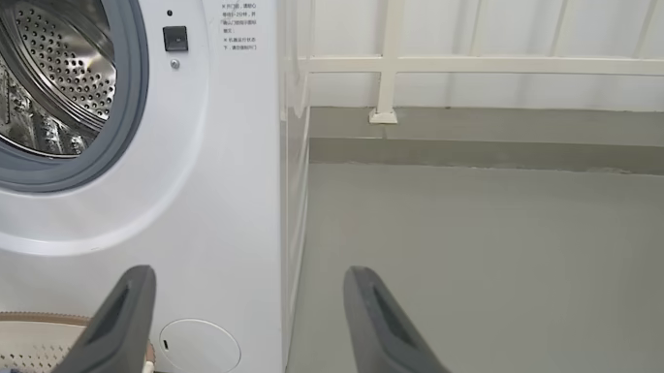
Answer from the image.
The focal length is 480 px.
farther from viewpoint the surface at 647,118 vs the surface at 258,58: surface at 647,118
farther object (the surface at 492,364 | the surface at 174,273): surface at 492,364
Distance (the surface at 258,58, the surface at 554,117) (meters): 1.10
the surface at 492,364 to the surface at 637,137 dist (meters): 0.80
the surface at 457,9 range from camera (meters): 1.20
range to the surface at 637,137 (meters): 1.23
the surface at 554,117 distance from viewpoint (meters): 1.32
